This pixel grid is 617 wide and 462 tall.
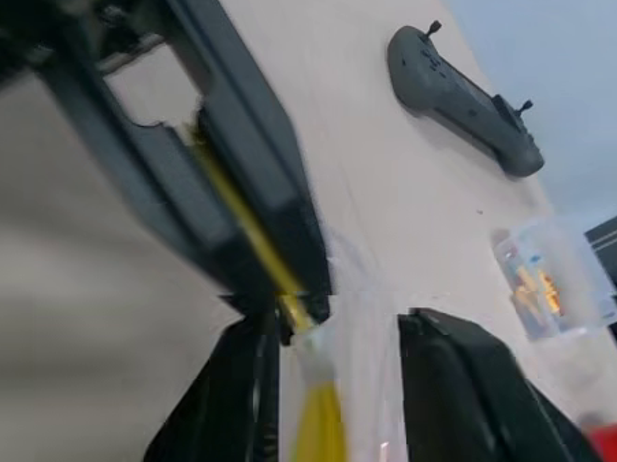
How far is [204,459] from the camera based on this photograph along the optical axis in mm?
61

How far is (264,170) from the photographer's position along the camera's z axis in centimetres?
10.1

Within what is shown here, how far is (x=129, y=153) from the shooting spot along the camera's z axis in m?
0.10

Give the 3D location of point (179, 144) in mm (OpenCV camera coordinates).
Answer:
(-23, -16, 99)

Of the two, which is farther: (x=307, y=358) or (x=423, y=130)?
(x=423, y=130)

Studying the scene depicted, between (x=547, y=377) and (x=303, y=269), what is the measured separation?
382 mm

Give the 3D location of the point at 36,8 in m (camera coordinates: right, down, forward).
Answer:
(-0.050, -0.041, 0.099)

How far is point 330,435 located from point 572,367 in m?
0.42

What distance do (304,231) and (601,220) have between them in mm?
808

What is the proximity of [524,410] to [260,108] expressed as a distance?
7.0cm

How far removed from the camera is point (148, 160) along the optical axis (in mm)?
95

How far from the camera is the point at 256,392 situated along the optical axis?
0.232 feet

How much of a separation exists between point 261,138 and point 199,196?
0.02m

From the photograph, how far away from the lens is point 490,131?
1.676 feet

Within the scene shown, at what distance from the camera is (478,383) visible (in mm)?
68

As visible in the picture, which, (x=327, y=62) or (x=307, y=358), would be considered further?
(x=327, y=62)

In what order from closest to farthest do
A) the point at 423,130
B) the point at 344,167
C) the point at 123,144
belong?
the point at 123,144
the point at 344,167
the point at 423,130

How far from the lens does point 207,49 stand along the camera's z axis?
0.10 meters

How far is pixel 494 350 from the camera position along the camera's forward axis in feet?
0.24

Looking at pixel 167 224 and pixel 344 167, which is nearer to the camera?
pixel 167 224

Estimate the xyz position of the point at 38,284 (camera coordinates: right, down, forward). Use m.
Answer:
(-0.090, 0.018, 0.175)

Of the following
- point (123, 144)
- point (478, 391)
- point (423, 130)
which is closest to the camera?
point (478, 391)

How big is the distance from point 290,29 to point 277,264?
341mm
